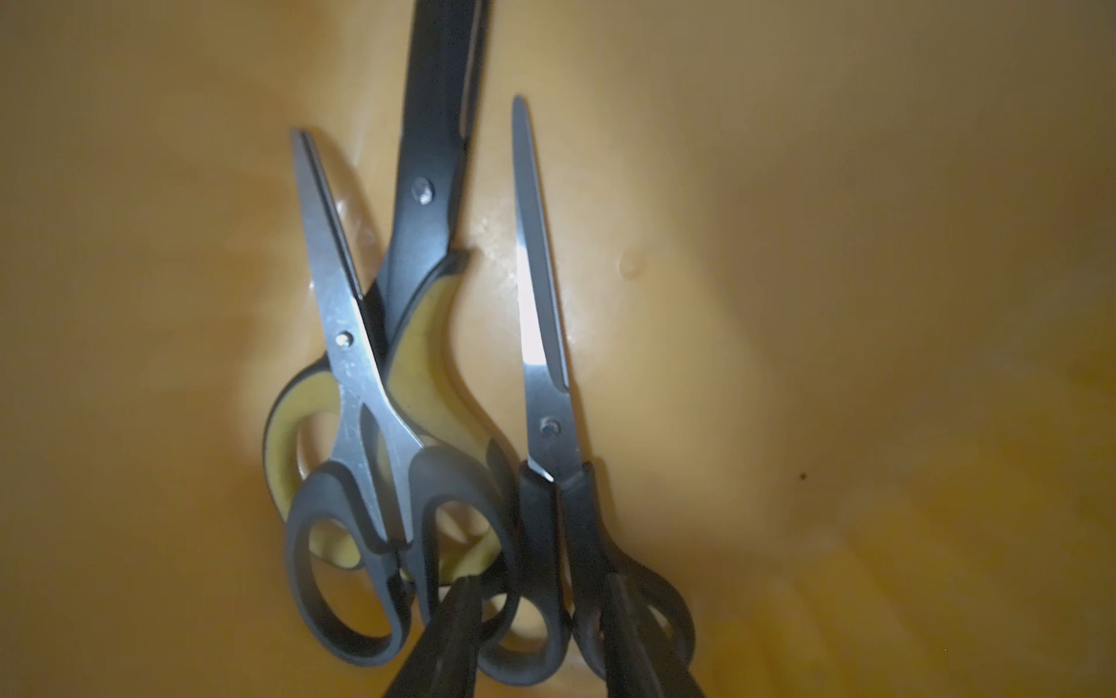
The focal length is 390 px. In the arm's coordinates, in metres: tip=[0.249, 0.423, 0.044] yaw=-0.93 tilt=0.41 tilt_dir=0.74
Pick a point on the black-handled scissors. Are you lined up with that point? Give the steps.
Black-handled scissors: pixel (555, 478)
Spot straight below the gripper: (551, 548)
Gap right in the picture ≈ 0.001 m
Gap up in the picture ≈ 0.018 m
Picture right, in the arm's axes = (cos(yaw), sin(yaw)) = (cos(-0.93), sin(-0.93)) = (0.598, -0.802)
Picture up, in the arm's axes = (-sin(yaw), cos(yaw)) = (0.802, 0.598)
Move = gap right × picture right + gap up × picture up = 0.001 × (0.598, -0.802) + 0.018 × (0.802, 0.598) = (0.015, 0.010) m
New position = tip + move = (0.249, 0.423) + (0.015, 0.010) = (0.264, 0.433) m
Distance to move = √(0.015² + 0.010²) = 0.018 m
Lined up (within 0.02 m)? 0.018 < 0.02, so yes
